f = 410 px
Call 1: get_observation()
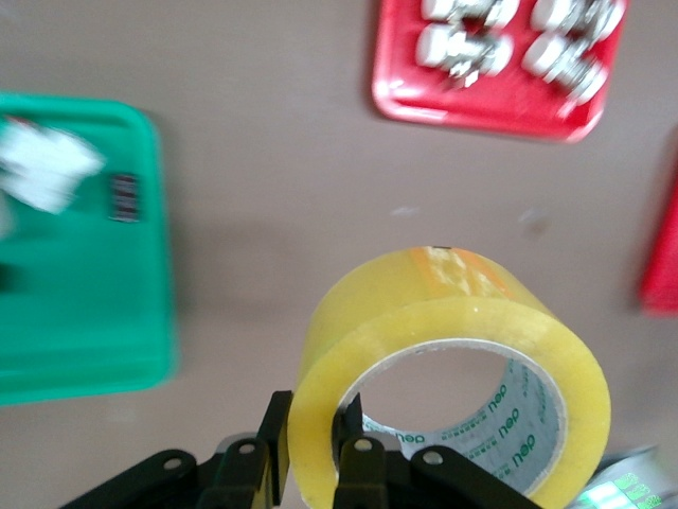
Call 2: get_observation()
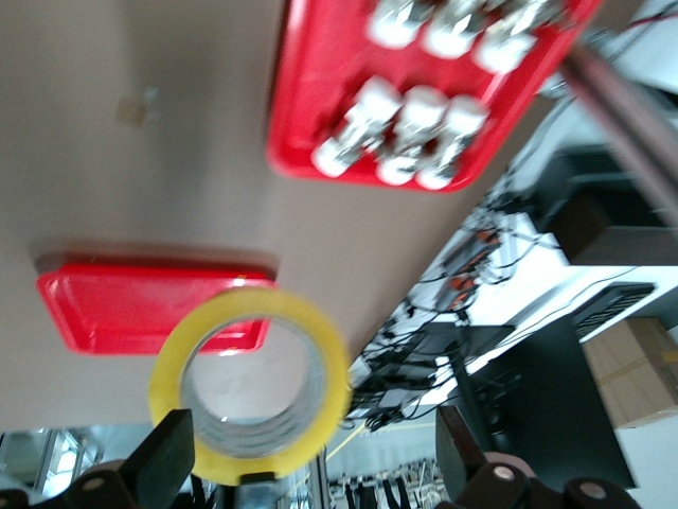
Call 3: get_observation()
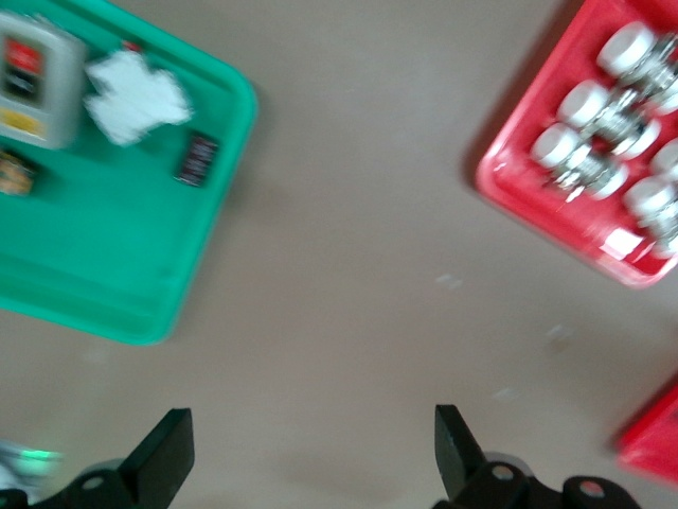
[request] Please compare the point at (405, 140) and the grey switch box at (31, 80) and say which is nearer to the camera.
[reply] The grey switch box at (31, 80).
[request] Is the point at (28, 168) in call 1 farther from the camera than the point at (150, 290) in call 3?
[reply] No.
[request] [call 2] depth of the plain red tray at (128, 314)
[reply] 68.6 cm.
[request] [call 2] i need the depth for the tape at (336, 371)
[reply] 31.4 cm.
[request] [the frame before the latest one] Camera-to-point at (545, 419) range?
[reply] 86.3 cm.
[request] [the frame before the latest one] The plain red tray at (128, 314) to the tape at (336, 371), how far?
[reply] 51.4 cm.
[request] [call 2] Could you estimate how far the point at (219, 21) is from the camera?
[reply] 35.7 cm.
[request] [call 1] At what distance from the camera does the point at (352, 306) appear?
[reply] 14.1 cm.
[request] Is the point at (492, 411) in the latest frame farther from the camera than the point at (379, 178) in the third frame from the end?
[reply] Yes.
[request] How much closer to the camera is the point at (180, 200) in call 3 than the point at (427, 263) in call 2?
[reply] 27.9 cm.
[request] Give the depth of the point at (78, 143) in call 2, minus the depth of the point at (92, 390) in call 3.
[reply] -10.4 cm.
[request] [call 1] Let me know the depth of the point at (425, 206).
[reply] 57.1 cm.
